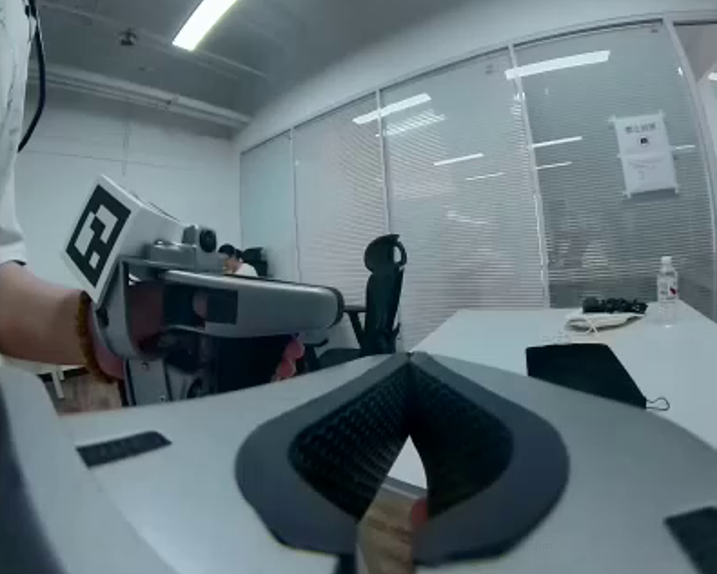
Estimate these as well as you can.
What's the depth of the surface at (216, 115) in this frame? Answer in a sentence.

The camera is 2.66 m from the surface at (216, 115).

Depth of the bag located at (585, 373) from the viewer? Answer in a sentence.

The camera is 0.53 m from the bag located at (585, 373).

Find the distance between the surface at (222, 80) and the camera. Tell me briefly.

2.78 m, roughly.

If I'm looking through this camera, how far away is the surface at (463, 118)? Tell me briefly.

1.50 m from the camera.

Which is closest to the camera between the surface at (289, 260) and the surface at (663, 217)? Answer in a sentence.

The surface at (663, 217) is the nearer one.

Could you check which is nearer to the camera, the surface at (529, 296) or the surface at (164, 307)? Answer in a sentence.

It looks like the surface at (164, 307) is nearer.

